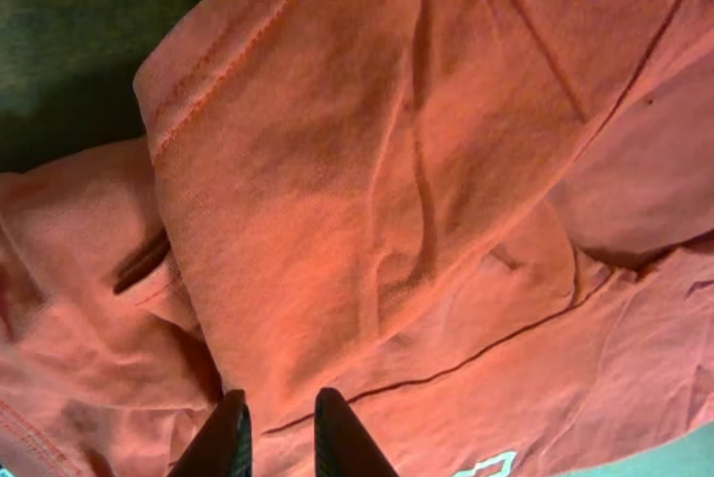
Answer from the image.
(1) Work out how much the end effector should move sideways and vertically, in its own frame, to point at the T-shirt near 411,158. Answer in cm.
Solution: right 3.7 centimetres, then up 2.7 centimetres
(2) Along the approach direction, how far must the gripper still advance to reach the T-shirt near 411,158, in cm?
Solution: 7.4 centimetres
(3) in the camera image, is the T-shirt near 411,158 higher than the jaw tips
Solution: yes
